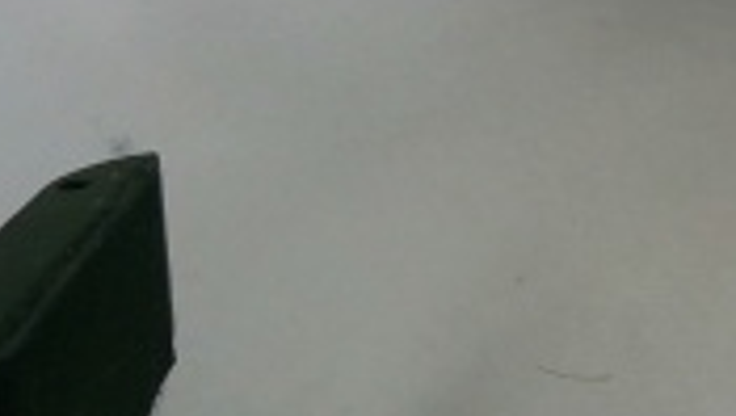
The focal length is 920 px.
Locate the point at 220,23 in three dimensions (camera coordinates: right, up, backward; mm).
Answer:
(-36, 46, -226)

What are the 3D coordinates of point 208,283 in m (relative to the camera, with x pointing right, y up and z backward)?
(-0.030, -0.014, -0.178)

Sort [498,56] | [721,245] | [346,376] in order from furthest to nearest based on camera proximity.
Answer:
[498,56] > [721,245] > [346,376]

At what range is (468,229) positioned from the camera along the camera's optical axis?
19.4 centimetres

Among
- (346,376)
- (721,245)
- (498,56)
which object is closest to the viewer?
(346,376)

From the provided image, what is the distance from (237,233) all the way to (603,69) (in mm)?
107

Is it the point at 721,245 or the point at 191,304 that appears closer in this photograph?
the point at 191,304

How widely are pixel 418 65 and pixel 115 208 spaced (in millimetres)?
147

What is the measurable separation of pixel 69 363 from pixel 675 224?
15.6cm

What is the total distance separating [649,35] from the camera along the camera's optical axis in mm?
243

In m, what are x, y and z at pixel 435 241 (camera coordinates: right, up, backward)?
(0.014, -0.007, -0.190)

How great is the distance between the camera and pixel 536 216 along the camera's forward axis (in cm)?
19.8

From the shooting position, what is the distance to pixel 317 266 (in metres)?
0.183

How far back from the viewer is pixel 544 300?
18.4 centimetres

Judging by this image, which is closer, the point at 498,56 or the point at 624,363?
the point at 624,363

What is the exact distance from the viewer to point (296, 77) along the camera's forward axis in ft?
0.711

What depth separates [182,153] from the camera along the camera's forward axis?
19.7 centimetres

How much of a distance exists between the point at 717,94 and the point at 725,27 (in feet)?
0.100

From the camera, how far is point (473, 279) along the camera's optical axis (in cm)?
18.5

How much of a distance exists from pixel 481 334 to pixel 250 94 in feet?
0.256

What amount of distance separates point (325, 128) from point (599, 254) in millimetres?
66

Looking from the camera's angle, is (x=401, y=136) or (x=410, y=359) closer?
(x=410, y=359)

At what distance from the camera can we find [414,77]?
0.726 ft
